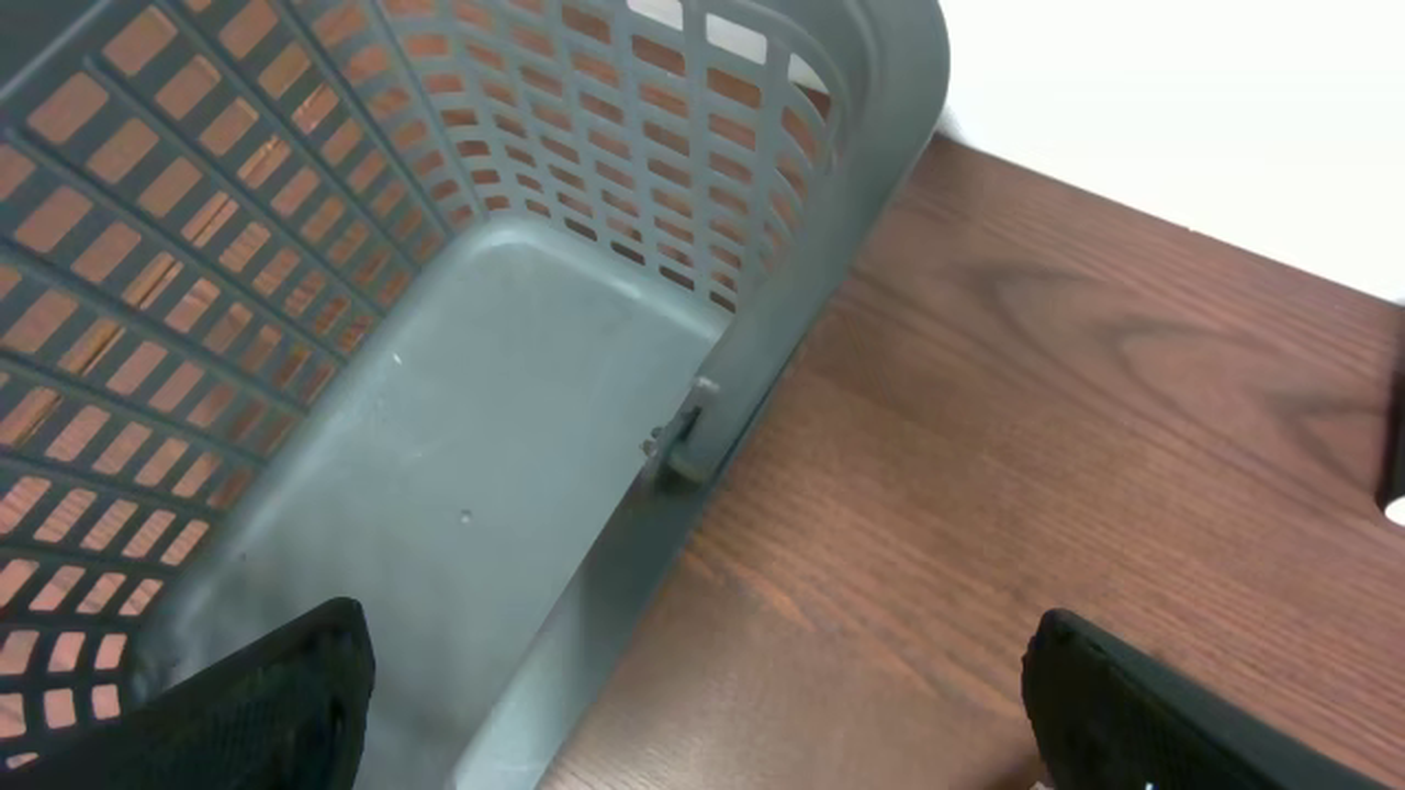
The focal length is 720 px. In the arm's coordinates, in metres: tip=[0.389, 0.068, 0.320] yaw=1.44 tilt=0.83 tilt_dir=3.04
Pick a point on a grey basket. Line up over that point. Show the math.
Grey basket: at (499, 211)
Spot straight below the gripper: (721, 666)
Gap right in the picture ≈ -0.143 m
Gap up in the picture ≈ 0.273 m
Picture right, in the arm's axes = (cos(yaw), sin(yaw)) = (cos(1.44), sin(1.44)) = (0.130, 0.991)
Picture up, in the arm's axes = (-sin(yaw), cos(yaw)) = (-0.991, 0.130)
Move = gap right · picture right + gap up · picture up = -0.143 · (0.130, 0.991) + 0.273 · (-0.991, 0.130) = (-0.289, -0.106) m
Target = tip + move = (0.389, 0.068) + (-0.289, -0.106) = (0.100, -0.038) m
Distance to move = √((-0.289)² + (-0.106)²) = 0.308 m
Lined up before the move (within 0.02 m)? 0.308 ≥ 0.02, so no
